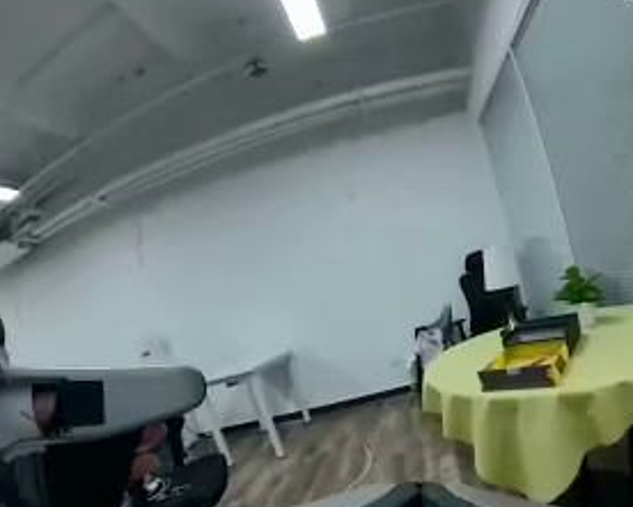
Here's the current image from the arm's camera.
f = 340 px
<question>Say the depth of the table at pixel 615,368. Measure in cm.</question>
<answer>Around 56.5 centimetres.</answer>
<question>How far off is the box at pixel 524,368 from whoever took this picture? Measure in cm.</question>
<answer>It's 65.5 centimetres away.</answer>
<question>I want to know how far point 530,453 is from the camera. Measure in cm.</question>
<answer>It's about 59.0 centimetres away.</answer>
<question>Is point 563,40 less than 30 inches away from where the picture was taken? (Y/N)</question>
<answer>N.</answer>
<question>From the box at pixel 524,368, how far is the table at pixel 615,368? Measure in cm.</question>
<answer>I'd say 22.9 centimetres.</answer>
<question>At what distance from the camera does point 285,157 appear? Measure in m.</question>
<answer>Around 3.695 metres.</answer>
